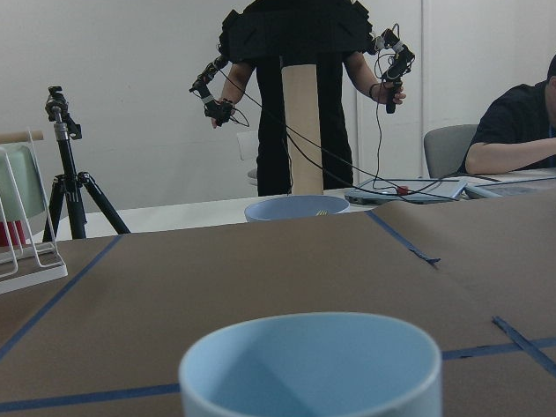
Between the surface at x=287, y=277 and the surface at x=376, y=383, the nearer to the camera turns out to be the surface at x=376, y=383.
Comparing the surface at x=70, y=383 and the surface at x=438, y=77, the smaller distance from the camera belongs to the surface at x=70, y=383.
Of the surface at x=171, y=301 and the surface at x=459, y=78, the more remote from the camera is the surface at x=459, y=78.
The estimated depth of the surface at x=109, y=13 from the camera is 2238 millimetres.
